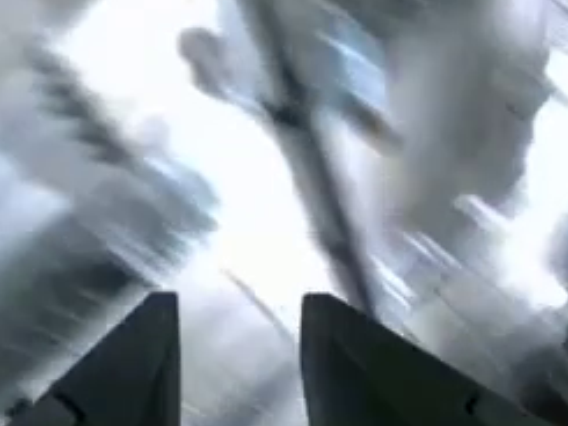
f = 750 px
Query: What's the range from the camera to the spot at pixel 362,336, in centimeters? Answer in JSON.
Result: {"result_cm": 9.0}
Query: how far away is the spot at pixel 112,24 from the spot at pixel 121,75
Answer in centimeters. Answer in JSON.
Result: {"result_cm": 21.2}
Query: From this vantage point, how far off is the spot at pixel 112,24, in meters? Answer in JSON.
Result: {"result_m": 1.869}
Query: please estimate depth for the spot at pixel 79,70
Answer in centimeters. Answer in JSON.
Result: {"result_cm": 194.6}
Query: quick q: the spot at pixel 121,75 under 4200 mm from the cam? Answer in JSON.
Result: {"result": true}
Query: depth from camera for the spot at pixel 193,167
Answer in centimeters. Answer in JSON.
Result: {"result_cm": 264.3}
